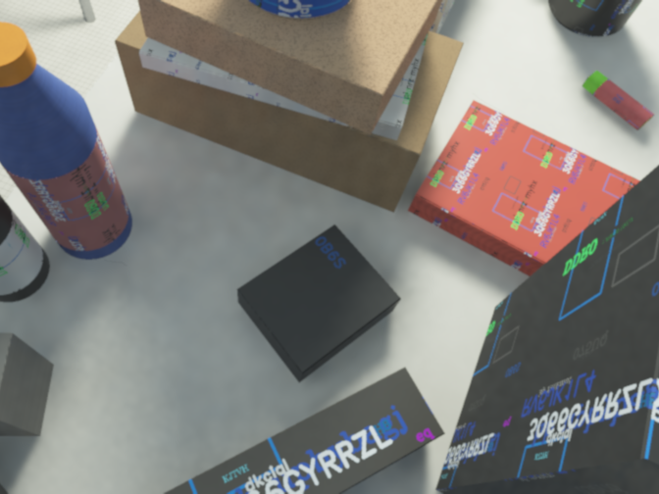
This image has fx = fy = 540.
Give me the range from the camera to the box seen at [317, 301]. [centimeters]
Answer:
The box seen at [317, 301] sits about 37.4cm away.
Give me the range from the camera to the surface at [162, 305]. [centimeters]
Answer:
The surface at [162, 305] sits about 38.6cm away.
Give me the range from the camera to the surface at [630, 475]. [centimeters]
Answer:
The surface at [630, 475] sits about 18.6cm away.
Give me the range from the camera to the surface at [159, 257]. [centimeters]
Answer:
The surface at [159, 257] sits about 40.3cm away.
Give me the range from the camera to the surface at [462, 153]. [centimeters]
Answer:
The surface at [462, 153] sits about 45.1cm away.
